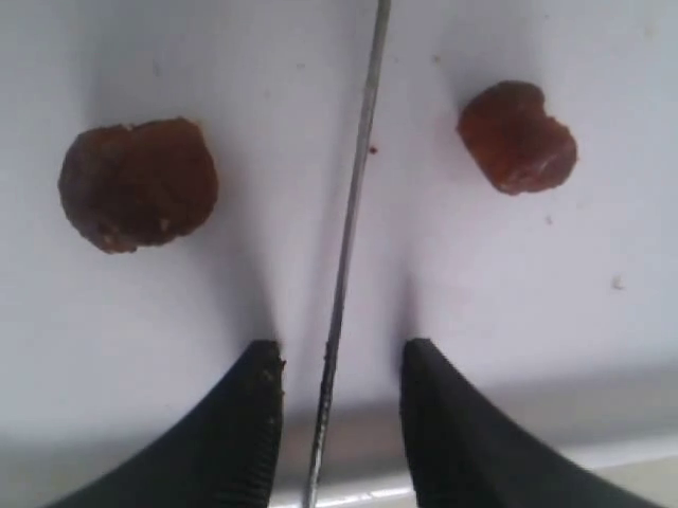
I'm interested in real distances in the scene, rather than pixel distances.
Between point (x=103, y=269) and point (x=112, y=447), the distance is 1.7 in.
Point (x=367, y=425) sits 5.0 in from the camera.
The camera's distance to point (x=112, y=447) comes out to 4.8 in.
